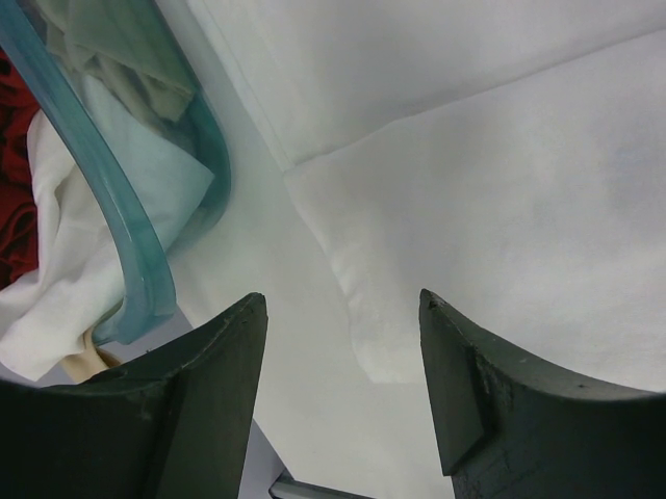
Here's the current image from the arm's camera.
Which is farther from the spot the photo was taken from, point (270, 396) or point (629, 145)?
point (270, 396)
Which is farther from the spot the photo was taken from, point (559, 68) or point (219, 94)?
point (219, 94)
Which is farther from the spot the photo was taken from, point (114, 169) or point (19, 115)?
point (19, 115)
